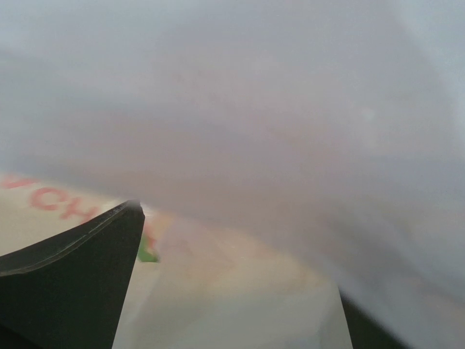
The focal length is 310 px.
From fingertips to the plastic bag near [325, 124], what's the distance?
Approximately 24.0 centimeters.
